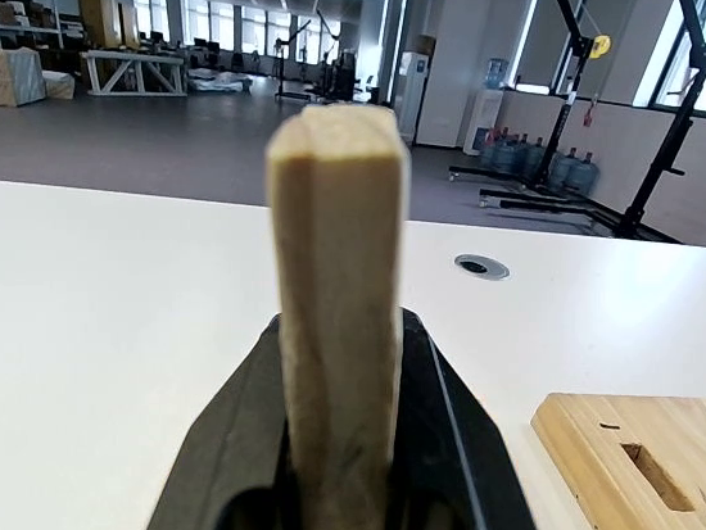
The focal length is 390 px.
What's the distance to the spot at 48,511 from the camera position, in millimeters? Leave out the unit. 151
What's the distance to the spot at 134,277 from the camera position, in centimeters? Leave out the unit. 30.8
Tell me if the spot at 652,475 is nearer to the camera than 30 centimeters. yes
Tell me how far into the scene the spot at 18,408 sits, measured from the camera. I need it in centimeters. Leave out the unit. 19.0
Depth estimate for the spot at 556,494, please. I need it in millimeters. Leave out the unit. 188
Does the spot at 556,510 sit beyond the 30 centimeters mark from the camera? no
